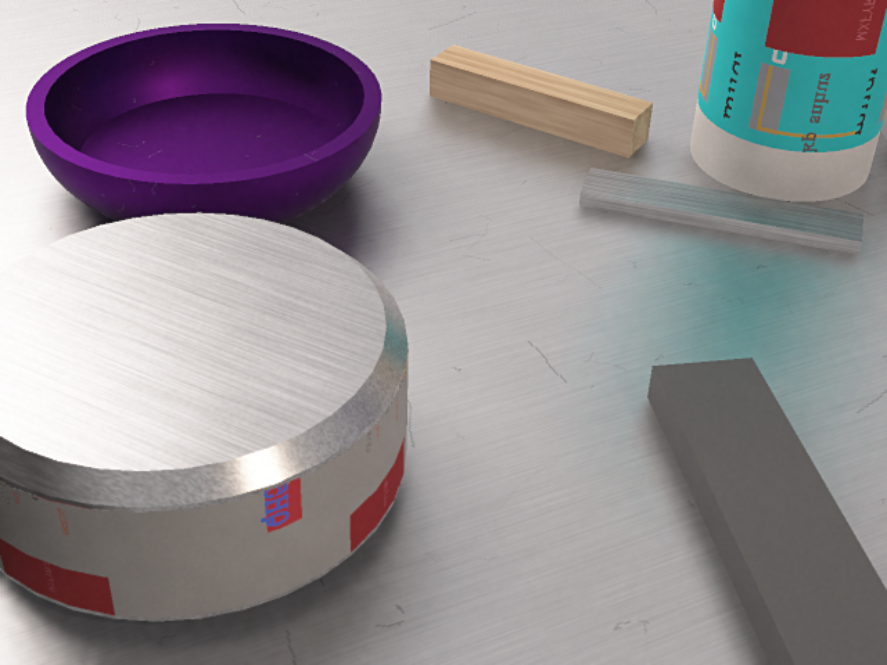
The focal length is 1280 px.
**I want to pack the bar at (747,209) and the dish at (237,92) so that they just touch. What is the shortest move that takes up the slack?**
55 mm

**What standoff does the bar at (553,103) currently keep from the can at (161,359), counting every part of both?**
121 mm

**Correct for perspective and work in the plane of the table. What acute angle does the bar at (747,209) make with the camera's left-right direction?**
16°

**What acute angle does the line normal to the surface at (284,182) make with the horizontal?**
5°

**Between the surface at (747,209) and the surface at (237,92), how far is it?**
149 mm

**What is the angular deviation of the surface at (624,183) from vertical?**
90°

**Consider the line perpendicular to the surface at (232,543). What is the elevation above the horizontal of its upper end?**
0°

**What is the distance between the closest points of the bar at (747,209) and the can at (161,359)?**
92 mm

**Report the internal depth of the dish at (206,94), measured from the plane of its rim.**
17 mm

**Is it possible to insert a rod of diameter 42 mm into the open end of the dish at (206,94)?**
yes

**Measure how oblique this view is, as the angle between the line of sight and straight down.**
53°

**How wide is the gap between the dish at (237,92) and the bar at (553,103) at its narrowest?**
31 mm

